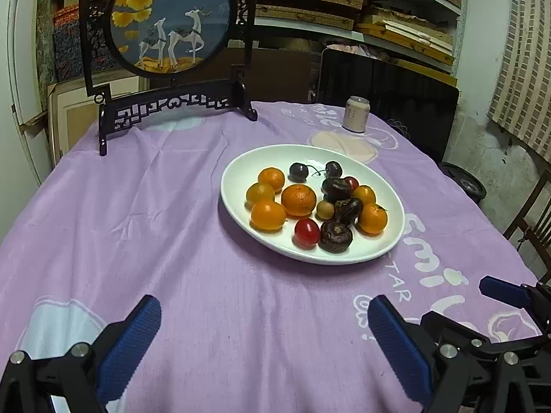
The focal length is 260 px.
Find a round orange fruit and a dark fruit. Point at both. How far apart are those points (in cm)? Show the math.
Round orange fruit: pixel (373, 217), depth ~ 30.1 cm
Dark fruit: pixel (336, 236), depth ~ 28.4 cm
Offset across the image ~ 5.9 cm
Depth offset = 30.1 - 28.4 = 1.7 cm
Total distance = sqrt(offset across the image**2 + depth offset**2) = sqrt(5.9**2 + 1.7**2) = 6.1 cm
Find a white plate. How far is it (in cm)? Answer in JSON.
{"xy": [241, 173], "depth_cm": 36.6}
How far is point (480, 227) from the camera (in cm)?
35.7
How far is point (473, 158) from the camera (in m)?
1.215
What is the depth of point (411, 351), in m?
0.069
